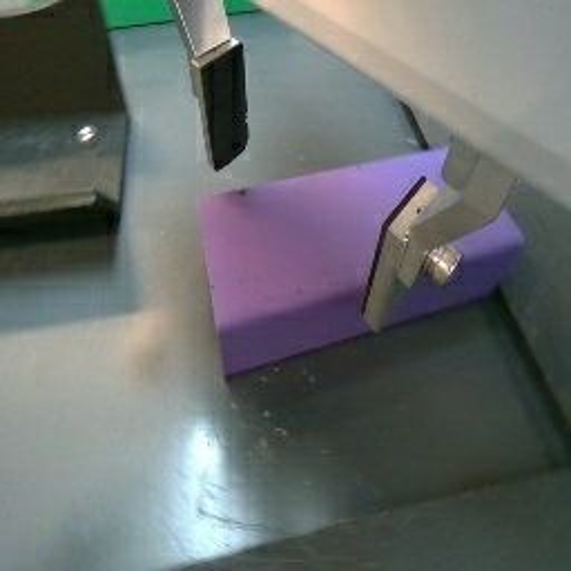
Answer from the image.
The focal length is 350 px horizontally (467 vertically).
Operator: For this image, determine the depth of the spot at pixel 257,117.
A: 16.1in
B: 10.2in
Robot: B
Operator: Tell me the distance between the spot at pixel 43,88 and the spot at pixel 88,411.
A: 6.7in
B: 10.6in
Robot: A
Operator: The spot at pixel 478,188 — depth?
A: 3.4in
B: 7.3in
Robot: A
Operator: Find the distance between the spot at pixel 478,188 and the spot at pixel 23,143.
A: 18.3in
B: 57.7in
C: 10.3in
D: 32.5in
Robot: C
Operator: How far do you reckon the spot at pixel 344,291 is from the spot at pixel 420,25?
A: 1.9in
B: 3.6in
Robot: B
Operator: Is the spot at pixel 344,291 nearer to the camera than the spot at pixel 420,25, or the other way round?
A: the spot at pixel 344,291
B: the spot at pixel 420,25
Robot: B
